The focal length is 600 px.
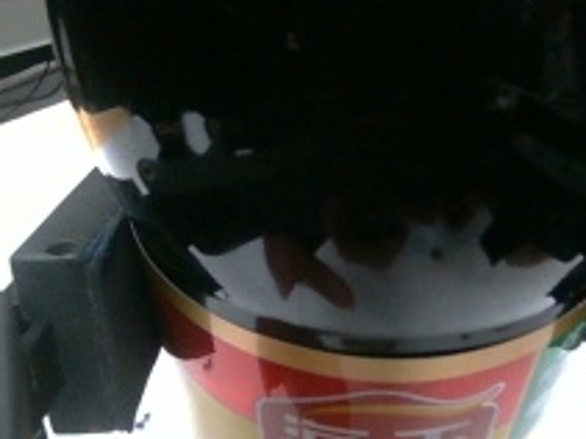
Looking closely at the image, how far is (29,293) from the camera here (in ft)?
0.248

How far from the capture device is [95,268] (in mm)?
74

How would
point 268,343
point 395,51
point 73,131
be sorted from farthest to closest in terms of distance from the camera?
point 73,131 > point 268,343 > point 395,51

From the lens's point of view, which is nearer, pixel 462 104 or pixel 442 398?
pixel 462 104

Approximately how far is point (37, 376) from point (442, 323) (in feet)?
0.162

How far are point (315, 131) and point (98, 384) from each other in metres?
0.048

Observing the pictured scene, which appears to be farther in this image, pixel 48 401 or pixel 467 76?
pixel 48 401

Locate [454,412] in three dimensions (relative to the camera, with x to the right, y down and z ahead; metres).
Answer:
(0.020, 0.023, 0.071)

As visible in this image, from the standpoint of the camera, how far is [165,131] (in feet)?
0.185

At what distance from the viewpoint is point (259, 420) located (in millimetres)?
77

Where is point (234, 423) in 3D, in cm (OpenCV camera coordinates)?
(-0.8, 2.7, 8.0)

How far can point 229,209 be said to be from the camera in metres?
0.058

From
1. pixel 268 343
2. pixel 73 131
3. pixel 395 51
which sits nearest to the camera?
pixel 395 51

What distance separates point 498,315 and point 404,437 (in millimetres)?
21

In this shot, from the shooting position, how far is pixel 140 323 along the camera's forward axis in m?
0.087

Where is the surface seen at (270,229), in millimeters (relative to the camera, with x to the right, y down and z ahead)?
(-2, 1, 58)

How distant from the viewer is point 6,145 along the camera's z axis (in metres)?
0.345

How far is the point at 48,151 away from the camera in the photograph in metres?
0.341

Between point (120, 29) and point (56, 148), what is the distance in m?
0.312

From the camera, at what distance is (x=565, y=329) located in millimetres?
69

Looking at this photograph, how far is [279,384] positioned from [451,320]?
0.022 m
